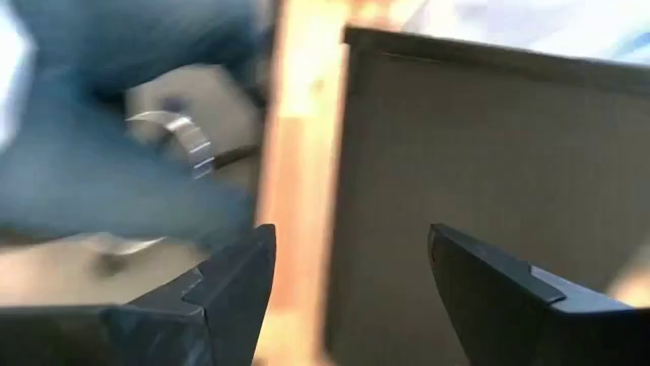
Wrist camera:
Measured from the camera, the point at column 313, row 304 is 431 millimetres away.
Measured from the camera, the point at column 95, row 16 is 548 millimetres away.
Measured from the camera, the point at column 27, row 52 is 498 millimetres away.
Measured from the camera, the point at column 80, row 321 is 33 millimetres away.
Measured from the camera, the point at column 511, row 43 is 466 millimetres away.
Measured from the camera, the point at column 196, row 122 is 1171 millimetres away.
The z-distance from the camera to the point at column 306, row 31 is 509 millimetres.
